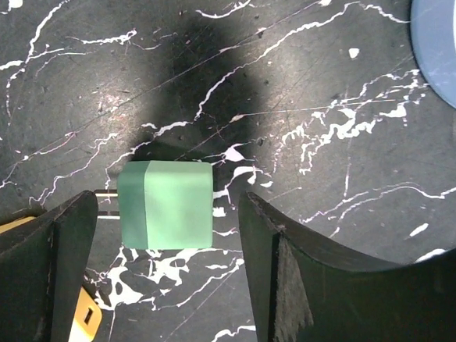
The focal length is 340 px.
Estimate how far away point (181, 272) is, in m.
0.20
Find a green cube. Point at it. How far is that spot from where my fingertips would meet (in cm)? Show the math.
Where the fingertips would meet: pixel (165, 198), depth ≈ 14.9 cm
Green cube: pixel (165, 187), depth ≈ 15.9 cm
Forward = object depth − fingertip depth = 15.9 − 14.9 = 1.0 cm
Right of the fingertips ≈ -0.1 cm
Down from the fingertips ≈ -0.4 cm
Straight-line distance = √(forward² + right² + down²) = √(1.0² + (-0.1)² + (-0.4)²) = 1.1 cm
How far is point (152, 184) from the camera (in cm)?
15.8
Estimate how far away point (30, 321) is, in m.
0.09
